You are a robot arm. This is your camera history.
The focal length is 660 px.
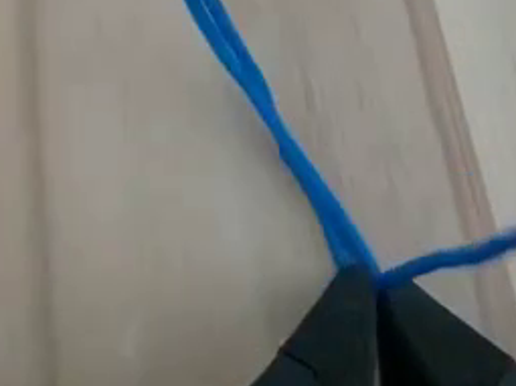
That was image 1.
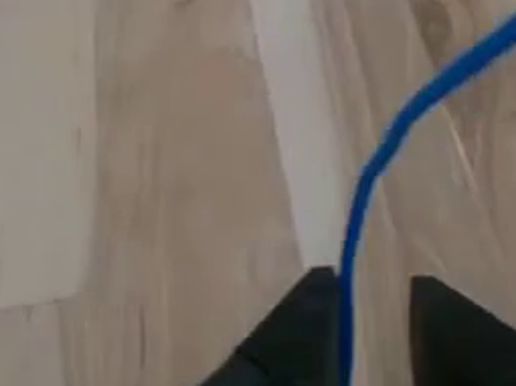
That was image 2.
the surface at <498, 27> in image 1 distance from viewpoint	4.8 inches
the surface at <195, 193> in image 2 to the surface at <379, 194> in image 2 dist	1.7 inches
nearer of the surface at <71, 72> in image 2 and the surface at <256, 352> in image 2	The surface at <256, 352> in image 2
